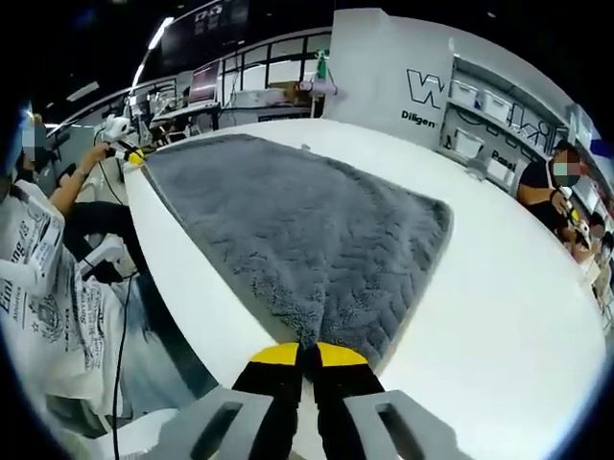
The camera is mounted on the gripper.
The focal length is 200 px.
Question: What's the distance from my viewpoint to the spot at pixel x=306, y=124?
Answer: 88.1 cm

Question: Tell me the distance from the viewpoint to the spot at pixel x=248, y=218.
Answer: 21.0 cm

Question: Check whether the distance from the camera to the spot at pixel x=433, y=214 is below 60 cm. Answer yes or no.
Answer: yes

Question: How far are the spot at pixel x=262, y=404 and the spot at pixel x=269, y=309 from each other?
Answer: 8.5 cm

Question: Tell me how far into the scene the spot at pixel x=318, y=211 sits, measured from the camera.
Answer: 22.4 cm

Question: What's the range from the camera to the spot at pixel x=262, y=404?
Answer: 5.2 cm

